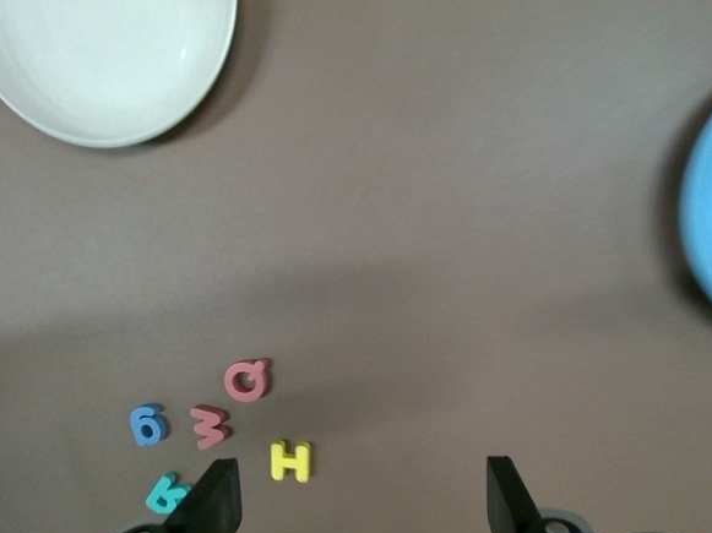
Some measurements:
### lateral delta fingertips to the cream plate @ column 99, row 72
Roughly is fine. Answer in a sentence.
In the left-right direction, the cream plate @ column 99, row 72 is displaced from the claw by 8 in left.

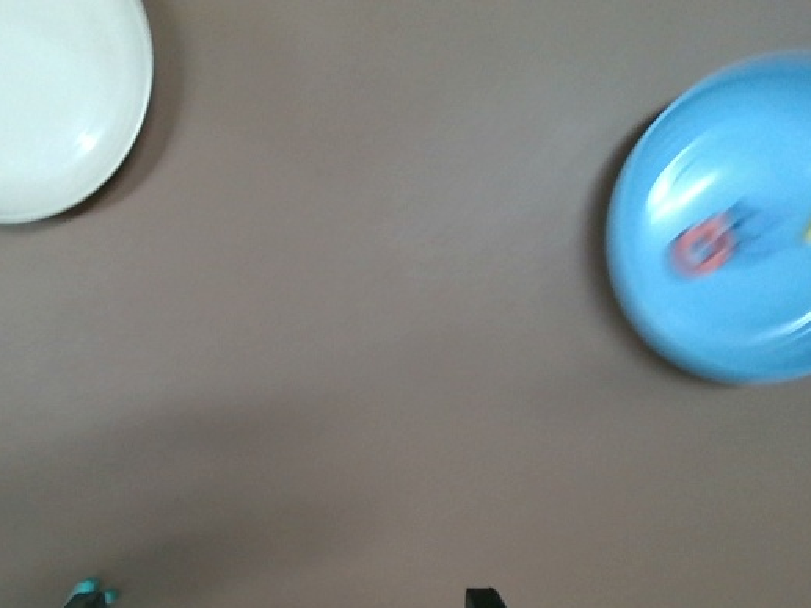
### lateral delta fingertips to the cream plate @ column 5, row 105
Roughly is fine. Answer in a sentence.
In the left-right direction, the cream plate @ column 5, row 105 is displaced from the claw by 8 in left.

